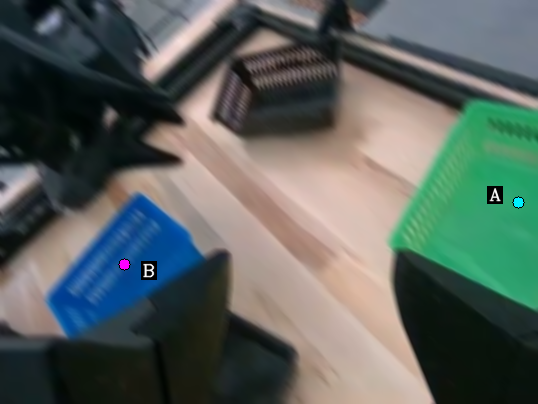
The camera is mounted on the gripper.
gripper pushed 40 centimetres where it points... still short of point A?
Nope

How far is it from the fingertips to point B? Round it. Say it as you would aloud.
Forty centimetres

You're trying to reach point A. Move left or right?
Right

